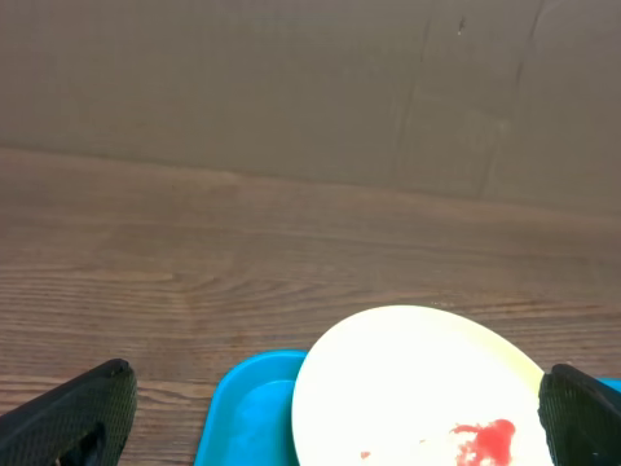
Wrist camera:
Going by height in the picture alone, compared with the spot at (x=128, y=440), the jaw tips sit higher.
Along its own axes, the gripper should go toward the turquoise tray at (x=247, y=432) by 0.056 meters to the left and 0.150 meters down.
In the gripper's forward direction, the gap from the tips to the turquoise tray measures 0.106 meters.
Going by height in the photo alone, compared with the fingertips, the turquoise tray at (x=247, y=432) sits lower.
